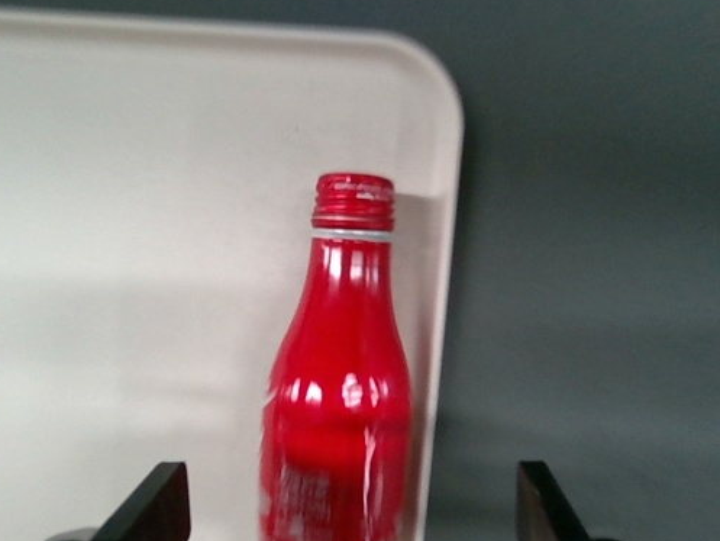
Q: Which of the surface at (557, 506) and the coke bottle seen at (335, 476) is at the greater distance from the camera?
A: the coke bottle seen at (335, 476)
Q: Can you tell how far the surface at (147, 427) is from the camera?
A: ~251 mm
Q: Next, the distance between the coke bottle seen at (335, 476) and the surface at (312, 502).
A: ~13 mm
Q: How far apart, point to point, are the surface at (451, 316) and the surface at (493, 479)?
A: ~73 mm
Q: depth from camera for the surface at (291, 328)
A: ~220 mm
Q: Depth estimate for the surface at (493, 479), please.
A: ~239 mm
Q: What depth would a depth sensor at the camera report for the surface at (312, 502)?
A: ~202 mm
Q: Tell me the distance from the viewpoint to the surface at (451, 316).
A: ~241 mm
